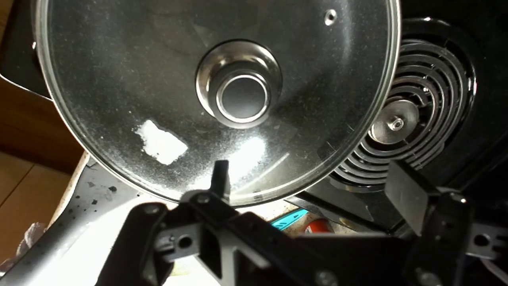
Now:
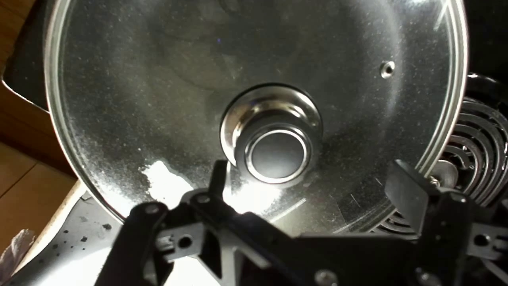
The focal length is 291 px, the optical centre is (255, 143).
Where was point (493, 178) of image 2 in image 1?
[450, 111]
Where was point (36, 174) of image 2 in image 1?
[35, 175]
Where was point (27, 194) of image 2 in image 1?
[29, 195]
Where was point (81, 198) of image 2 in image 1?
[86, 166]
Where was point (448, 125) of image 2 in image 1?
[392, 62]
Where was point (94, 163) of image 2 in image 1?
[93, 130]
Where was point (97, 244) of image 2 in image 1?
[107, 205]
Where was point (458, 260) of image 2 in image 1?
on the gripper
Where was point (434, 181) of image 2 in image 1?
[398, 120]
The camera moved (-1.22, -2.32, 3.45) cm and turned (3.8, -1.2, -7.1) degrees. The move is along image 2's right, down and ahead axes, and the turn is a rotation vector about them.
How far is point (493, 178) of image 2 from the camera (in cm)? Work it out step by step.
Same point in image 1: (450, 111)
Lens distortion: small
Without the rotation = (450, 111) rotated by (-3.8, 1.2, 7.1) degrees = (460, 155)
Shift in x = 460 − 493 = -33 px
Pixels from centre = 460 − 255 = 205 px
Depth = (focal length × move right − pixels from centre × move ahead) / shift = (291 × (-1.22) − 205 × 3.45) / (-33) = (-355.02 − 707.25) / (-33) = -1062.27 / (-33) = 32.2 cm
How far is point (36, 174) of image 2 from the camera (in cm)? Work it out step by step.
Same point in image 1: (35, 175)
Lens distortion: small
Without the rotation = (35, 175) rotated by (-3.8, 1.2, 7.1) degrees = (40, 167)
Shift in y = 167 − 174 = -7 px, too small to triangulate
Estimated depth ≈ 114.0 cm
